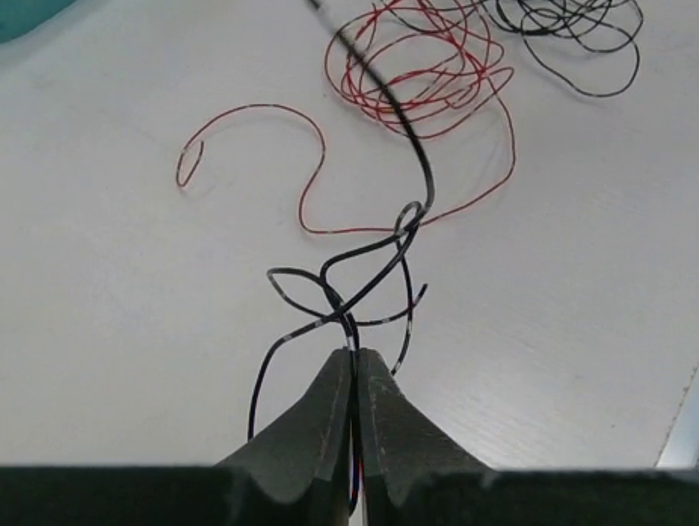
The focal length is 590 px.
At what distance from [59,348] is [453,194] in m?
0.231

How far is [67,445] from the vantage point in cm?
28.7

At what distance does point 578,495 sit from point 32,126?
0.440m

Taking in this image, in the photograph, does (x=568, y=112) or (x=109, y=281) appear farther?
(x=568, y=112)

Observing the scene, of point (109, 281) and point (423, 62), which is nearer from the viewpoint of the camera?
point (109, 281)

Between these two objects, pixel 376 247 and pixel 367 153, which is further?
pixel 367 153

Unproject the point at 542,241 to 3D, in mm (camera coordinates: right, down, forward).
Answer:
(105, -12, 319)

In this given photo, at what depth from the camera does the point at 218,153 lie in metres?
0.371

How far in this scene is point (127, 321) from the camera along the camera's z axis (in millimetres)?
318

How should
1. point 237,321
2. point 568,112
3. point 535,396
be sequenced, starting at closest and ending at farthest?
point 535,396
point 237,321
point 568,112

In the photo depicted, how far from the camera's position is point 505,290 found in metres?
0.307

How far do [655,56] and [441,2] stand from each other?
146 millimetres

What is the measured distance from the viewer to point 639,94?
0.364 m

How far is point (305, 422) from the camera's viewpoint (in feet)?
0.311

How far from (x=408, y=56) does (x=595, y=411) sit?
0.827ft

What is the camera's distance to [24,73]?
424mm

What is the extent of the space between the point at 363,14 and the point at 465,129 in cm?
12.6

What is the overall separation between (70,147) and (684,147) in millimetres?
376

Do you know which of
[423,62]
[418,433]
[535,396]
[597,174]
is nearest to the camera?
[418,433]

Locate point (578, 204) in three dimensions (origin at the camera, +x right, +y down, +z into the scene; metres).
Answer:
(0.128, -0.032, 0.329)

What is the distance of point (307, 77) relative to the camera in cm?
39.6

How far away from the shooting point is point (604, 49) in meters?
0.385

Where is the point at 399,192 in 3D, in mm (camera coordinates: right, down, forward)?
(29, -40, 344)
